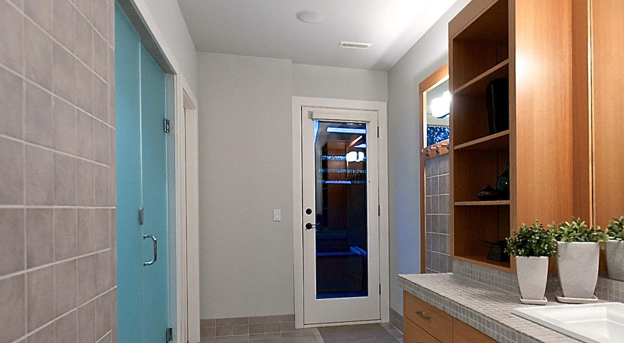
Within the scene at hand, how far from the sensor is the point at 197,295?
4127 millimetres

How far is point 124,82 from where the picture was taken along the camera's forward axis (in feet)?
7.24

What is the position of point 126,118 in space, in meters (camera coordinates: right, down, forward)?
(-0.81, -0.22, 2.23)

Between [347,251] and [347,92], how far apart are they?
5.30 feet

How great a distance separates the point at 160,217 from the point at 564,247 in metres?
2.24

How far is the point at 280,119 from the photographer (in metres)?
4.54

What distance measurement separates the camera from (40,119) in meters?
1.20

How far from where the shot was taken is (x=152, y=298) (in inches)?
105

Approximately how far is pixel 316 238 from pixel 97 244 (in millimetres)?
3167

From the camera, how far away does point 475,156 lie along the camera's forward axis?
2533mm

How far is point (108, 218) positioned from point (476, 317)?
1331mm

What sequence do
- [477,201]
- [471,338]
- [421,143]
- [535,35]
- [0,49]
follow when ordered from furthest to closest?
[421,143] → [477,201] → [535,35] → [471,338] → [0,49]

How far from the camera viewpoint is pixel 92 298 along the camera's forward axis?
4.93 feet

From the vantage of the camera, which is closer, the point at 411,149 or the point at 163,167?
the point at 163,167

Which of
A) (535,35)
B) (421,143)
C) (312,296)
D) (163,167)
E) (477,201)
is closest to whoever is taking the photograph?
(535,35)

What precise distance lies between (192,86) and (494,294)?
3068mm

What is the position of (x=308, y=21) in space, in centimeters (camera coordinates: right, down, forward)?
(-1, -114, 370)

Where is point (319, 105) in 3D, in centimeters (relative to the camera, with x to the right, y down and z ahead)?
(9, -64, 471)

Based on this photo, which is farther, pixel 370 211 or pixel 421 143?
pixel 370 211

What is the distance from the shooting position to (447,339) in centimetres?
184

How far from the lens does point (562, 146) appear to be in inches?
74.9

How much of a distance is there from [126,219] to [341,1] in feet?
6.80

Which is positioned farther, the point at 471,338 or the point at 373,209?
the point at 373,209
